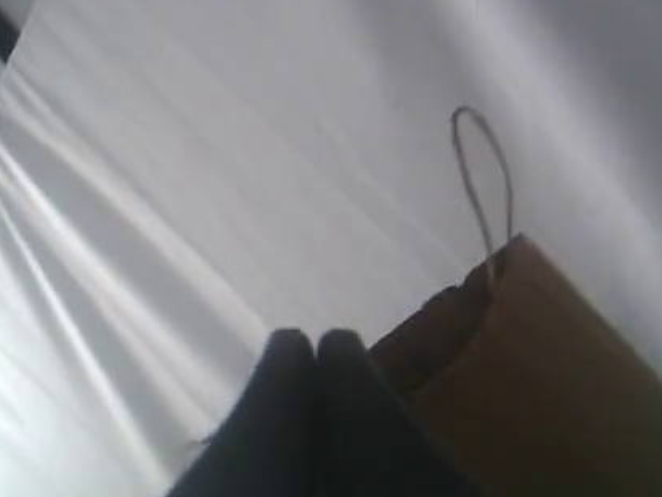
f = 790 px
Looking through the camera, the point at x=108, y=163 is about 112 cm away.
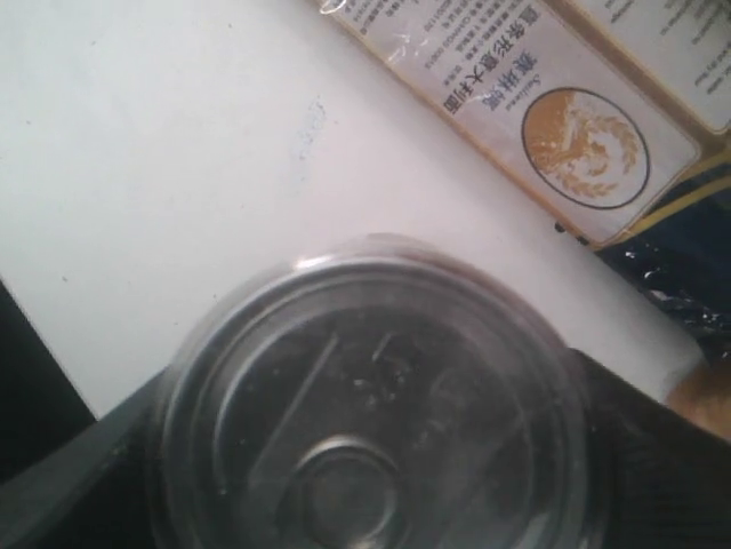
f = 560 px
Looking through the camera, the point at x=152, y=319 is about 22 cm away.
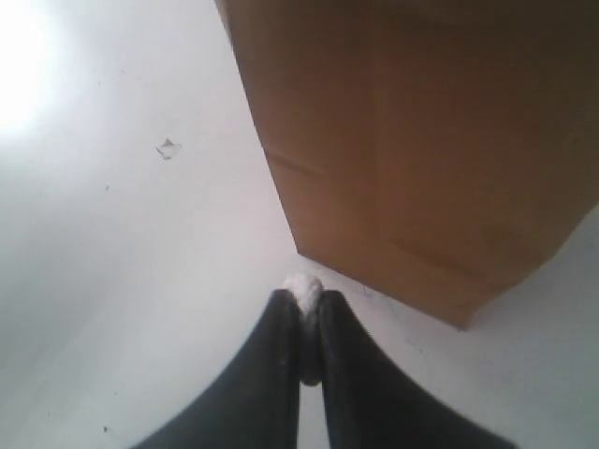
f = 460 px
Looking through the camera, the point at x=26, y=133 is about 52 cm away.
